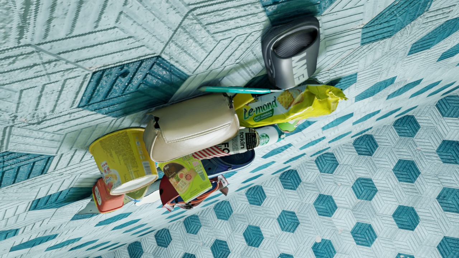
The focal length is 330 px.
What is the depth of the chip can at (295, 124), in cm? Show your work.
Edge pixels: (316, 78), (284, 132)
Actual span across the line of sight ≈ 18.2 cm
Span in the image = √((316 − 284)² + (132 − 78)²) = 63 px
Depth = focal length × actual span ÷ span in the image = 330 × 18.2 ÷ 63 = 95.3 cm
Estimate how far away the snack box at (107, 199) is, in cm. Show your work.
Edge pixels: (101, 177), (101, 213)
Actual span across the line of sight ≈ 10.3 cm
Span in the image = 213 − 177 = 36 px
Depth = focal length × actual span ÷ span in the image = 330 × 10.3 ÷ 36 = 94.4 cm
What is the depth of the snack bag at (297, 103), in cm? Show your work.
Edge pixels: (235, 112), (346, 97)
Actual span across the line of sight ≈ 26.4 cm
Span in the image = √((346 − 235)² + (112 − 97)²) = 112 px
Depth = focal length × actual span ÷ span in the image = 330 × 26.4 ÷ 112 = 77.8 cm
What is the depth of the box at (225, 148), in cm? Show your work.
Edge pixels: (194, 158), (258, 134)
Actual span across the line of sight ≈ 16.5 cm
Span in the image = √((258 − 194)² + (158 − 134)²) = 68 px
Depth = focal length × actual span ÷ span in the image = 330 × 16.5 ÷ 68 = 80.1 cm
